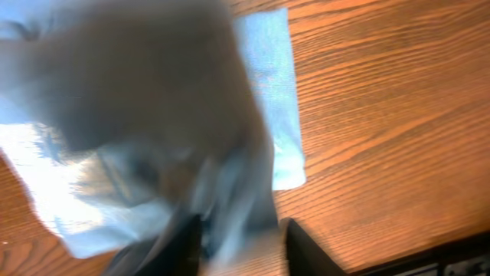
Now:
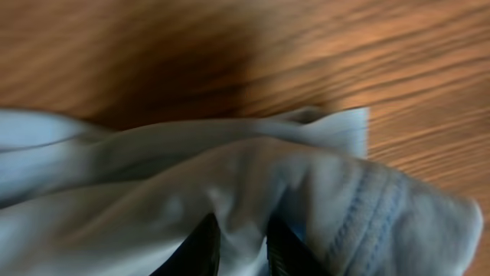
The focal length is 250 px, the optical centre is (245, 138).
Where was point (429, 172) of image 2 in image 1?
[365, 77]
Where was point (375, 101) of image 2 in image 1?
[323, 12]
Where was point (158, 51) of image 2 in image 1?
out of view
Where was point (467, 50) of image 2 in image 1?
out of view
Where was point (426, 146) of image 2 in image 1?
[361, 54]
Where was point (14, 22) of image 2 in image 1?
out of view
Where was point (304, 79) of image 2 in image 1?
out of view
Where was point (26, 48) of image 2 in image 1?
out of view
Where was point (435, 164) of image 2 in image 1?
[369, 71]
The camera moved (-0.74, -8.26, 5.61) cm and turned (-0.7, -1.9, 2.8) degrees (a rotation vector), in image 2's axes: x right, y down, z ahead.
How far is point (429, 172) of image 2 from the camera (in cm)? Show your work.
In image 1: (365, 77)
Lens distortion: small
Without the rotation = (365, 77) rotated by (0.7, 1.9, -2.8) degrees = (372, 67)
Disparity in y = 67 - 172 = -105 px
Pixels from centre = 67 - 138 = -71 px
Depth = (focal length * move down - pixels from centre * move ahead) / disparity = (250 * (-8.26) - (-71) * 5.61) / (-105) = (-2065 - (-398.31)) / (-105) = -1666.69 / (-105) = 15.9 cm
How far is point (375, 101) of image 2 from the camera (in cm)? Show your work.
In image 1: (323, 12)
Lens distortion: small
Without the rotation = (323, 12) rotated by (0.7, 1.9, -2.8) degrees = (326, 3)
Disparity in y = 3 - 101 = -98 px
Pixels from centre = 3 - 138 = -135 px
Depth = (focal length * move down - pixels from centre * move ahead) / disparity = (250 * (-8.26) - (-135) * 5.61) / (-98) = (-2065 - (-757.35)) / (-98) = -1307.65 / (-98) = 13.3 cm
